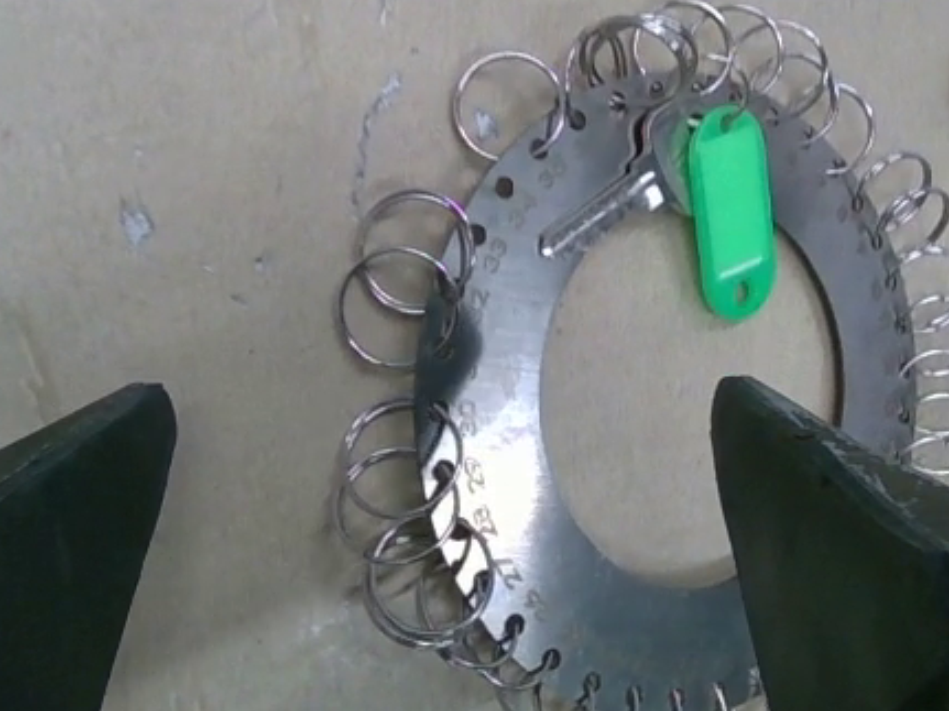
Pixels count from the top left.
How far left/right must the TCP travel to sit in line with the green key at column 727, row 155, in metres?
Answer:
right by 0.060
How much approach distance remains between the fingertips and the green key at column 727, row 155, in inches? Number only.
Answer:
2.9
